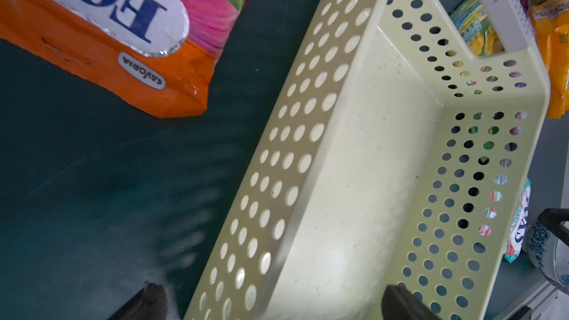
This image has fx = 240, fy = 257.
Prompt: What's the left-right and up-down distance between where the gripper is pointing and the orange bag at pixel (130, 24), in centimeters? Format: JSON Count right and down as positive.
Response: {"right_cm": -6.7, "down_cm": -9.2}

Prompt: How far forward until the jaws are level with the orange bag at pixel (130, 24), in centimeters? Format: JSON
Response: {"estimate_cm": 6.5}

